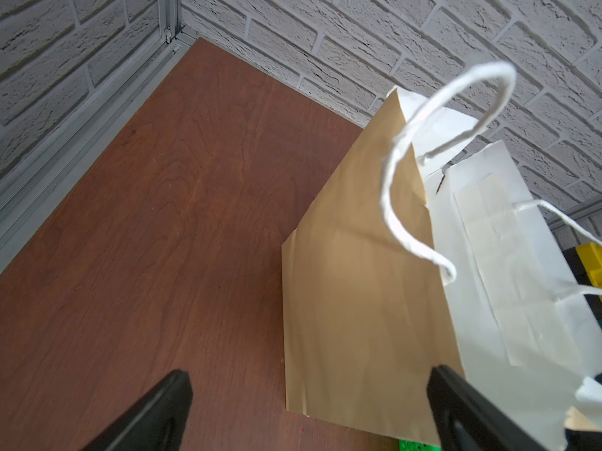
How far from the camera would you say point (118, 427) is? A rough figure will do. Write numbers in words.
Answer: sixty-five millimetres
What's the z-distance of point (47, 116) from the camera? A rough figure will do. Write numbers in words.
Answer: three hundred fifty millimetres
Quick one: point (564, 95) or point (86, 287), which is farther out from the camera?
Answer: point (564, 95)
Would point (177, 184) be farther from the viewpoint than point (30, 258)? True or false?
Answer: true
